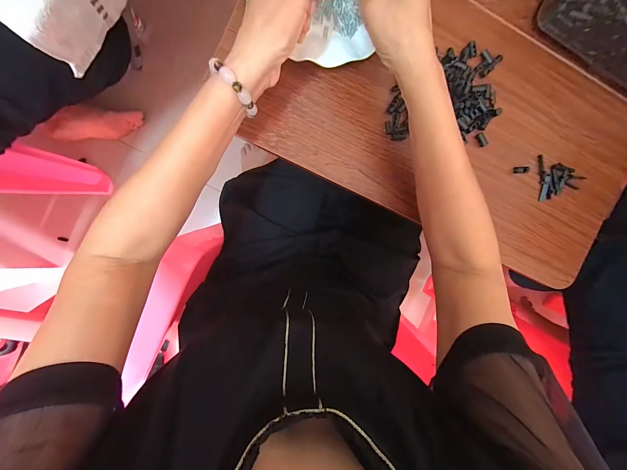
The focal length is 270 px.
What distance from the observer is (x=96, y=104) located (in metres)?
0.69

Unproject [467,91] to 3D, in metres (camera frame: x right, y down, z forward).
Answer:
(0.197, -0.183, 0.349)

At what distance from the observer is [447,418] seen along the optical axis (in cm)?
19.9

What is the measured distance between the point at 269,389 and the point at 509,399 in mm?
171

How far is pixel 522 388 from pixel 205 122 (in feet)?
1.06

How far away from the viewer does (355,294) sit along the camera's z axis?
43.4cm

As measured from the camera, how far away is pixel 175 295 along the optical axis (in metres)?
0.36

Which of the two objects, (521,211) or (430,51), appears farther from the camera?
(521,211)

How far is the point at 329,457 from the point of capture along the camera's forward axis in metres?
0.18

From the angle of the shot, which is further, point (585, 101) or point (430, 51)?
point (585, 101)

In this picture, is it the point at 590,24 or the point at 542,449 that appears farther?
the point at 590,24

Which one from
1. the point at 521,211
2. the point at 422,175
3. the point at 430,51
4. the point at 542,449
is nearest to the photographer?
the point at 542,449

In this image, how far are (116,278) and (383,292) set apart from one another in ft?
1.22

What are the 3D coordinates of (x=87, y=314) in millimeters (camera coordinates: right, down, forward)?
(-171, 60, 207)

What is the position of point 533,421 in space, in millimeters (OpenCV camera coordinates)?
(144, 123, 181)

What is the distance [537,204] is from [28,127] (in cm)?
81.2

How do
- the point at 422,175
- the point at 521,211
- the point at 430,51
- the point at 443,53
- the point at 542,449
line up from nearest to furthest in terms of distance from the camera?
the point at 542,449 < the point at 430,51 < the point at 422,175 < the point at 443,53 < the point at 521,211

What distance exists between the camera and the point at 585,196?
0.39 m

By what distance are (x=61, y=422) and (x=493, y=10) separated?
1.896 ft

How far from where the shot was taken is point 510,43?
0.35 meters

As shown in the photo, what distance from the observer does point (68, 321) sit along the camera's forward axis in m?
0.20

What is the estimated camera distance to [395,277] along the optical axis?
0.48 meters

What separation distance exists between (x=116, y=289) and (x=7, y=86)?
443 millimetres
